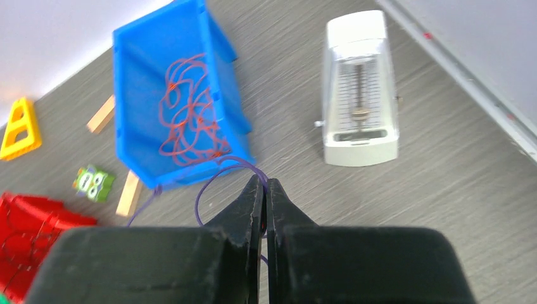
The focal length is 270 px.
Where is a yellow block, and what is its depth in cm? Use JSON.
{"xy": [16, 147], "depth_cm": 55.3}
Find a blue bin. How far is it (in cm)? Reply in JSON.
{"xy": [178, 33], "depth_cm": 42.1}
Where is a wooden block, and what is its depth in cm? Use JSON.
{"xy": [101, 118], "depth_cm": 50.6}
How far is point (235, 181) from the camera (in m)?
0.407
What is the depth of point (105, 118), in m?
0.505
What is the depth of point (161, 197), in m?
0.439
